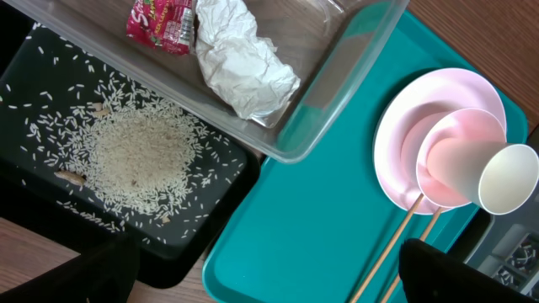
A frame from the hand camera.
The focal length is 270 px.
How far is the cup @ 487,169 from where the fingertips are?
Approx. 27.8cm
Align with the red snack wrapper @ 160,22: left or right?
Left
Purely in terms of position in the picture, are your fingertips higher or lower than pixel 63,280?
Higher
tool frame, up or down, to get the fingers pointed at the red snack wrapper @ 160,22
Up
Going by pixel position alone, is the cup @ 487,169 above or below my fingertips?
Above
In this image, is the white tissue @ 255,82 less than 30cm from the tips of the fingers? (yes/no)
Yes
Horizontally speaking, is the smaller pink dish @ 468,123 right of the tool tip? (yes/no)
Yes
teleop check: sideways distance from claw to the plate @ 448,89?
21.6cm to the right
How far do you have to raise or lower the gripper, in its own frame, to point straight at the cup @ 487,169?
6.2cm down
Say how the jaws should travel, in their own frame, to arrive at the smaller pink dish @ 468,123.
24.2cm to the right, then 4.1cm down, then 24.2cm forward
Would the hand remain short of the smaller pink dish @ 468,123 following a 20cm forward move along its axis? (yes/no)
Yes
